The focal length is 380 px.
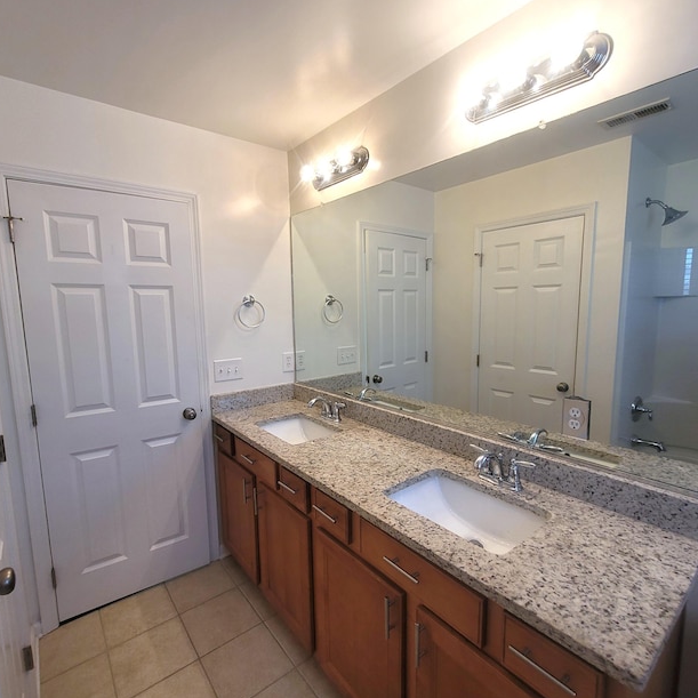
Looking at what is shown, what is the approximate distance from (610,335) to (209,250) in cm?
187

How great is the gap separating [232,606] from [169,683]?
414mm

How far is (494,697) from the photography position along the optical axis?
0.86 m

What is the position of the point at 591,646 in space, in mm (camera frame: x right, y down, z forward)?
(428, 525, 675)

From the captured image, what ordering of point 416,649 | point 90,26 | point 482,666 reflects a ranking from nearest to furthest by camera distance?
point 482,666 < point 416,649 < point 90,26

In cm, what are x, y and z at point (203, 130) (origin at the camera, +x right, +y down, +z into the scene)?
(-76, -115, 199)

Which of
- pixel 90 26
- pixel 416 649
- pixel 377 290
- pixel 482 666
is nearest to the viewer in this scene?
pixel 482 666

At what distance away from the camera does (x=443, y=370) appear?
1727 mm

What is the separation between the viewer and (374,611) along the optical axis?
1.16 metres

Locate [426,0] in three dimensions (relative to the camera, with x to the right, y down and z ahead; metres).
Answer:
(0.24, -1.08, 1.17)

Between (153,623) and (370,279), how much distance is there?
1.99 meters

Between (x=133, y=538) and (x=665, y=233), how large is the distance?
2.54 meters

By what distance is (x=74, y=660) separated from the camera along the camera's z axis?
163cm

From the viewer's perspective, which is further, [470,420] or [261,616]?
[261,616]

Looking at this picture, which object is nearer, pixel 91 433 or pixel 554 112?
pixel 554 112

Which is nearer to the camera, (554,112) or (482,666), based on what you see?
(482,666)

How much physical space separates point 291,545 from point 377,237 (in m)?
1.49

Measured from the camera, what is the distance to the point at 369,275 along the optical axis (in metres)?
2.06

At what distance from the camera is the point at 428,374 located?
1797 mm

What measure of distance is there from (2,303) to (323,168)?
1562mm

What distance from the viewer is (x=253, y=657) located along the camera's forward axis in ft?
5.38

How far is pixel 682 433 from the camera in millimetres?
1089

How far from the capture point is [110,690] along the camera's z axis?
1.51m
